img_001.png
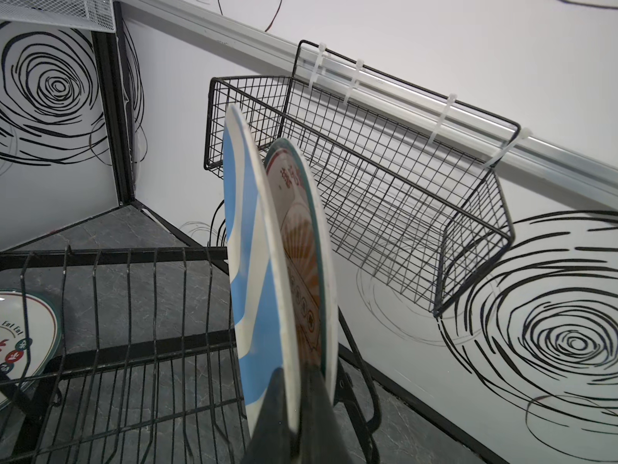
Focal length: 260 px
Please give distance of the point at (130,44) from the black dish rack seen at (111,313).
0.50 m.
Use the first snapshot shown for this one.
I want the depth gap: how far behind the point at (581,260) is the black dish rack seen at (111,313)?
0.10 m.
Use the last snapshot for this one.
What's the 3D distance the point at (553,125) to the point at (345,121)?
0.22 m.
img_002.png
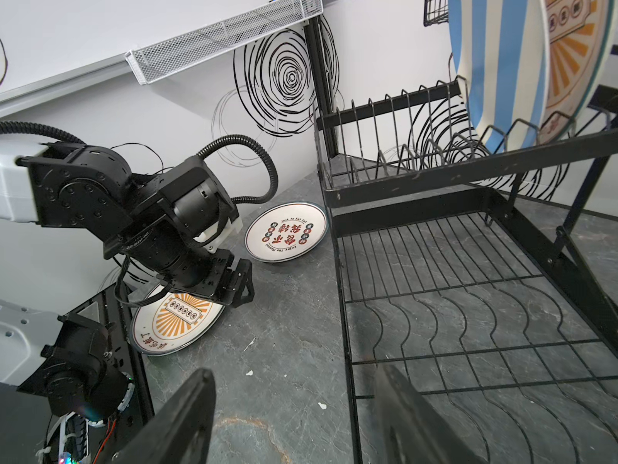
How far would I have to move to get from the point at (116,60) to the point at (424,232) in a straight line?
0.65 m.
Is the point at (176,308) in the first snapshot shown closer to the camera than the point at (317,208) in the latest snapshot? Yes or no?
Yes.
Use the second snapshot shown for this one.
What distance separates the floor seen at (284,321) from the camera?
0.43 m.
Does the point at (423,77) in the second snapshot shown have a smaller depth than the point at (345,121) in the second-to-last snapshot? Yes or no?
No.
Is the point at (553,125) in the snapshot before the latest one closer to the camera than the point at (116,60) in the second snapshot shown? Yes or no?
Yes.
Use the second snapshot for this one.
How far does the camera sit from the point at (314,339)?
0.40 m.
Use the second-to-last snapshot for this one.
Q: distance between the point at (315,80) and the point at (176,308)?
0.43 m.
